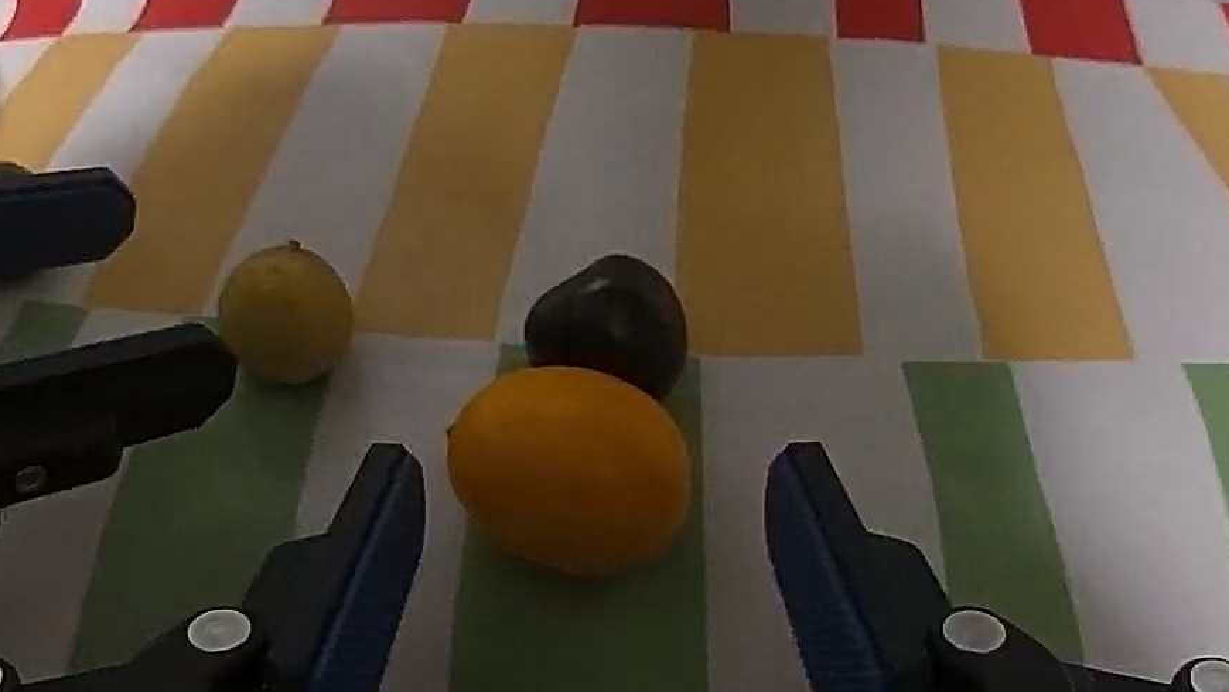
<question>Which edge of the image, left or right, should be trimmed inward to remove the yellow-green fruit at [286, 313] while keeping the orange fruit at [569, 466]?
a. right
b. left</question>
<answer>b. left</answer>
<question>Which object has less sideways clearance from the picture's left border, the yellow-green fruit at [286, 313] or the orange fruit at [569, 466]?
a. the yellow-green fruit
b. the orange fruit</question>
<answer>a. the yellow-green fruit</answer>
